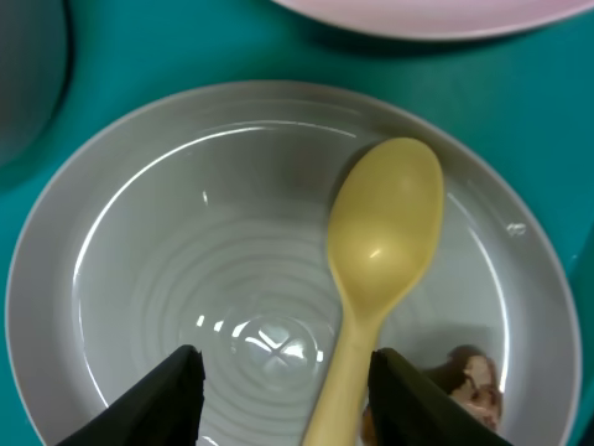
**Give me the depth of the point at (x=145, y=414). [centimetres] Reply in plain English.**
The range from the camera to the point at (x=145, y=414) is 6.1 centimetres.

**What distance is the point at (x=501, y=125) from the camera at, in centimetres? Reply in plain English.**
The z-distance from the camera to the point at (x=501, y=125) is 12.5 centimetres.

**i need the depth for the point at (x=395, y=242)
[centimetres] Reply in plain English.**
The camera sees the point at (x=395, y=242) at a depth of 12.3 centimetres.

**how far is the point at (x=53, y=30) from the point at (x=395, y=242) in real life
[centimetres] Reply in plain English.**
Measured in 3D, the distance from the point at (x=395, y=242) to the point at (x=53, y=30) is 12.4 centimetres.

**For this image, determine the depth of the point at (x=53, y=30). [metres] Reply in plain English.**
In camera coordinates, the point at (x=53, y=30) has a depth of 0.121 metres.

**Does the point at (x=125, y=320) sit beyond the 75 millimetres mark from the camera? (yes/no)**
Yes.

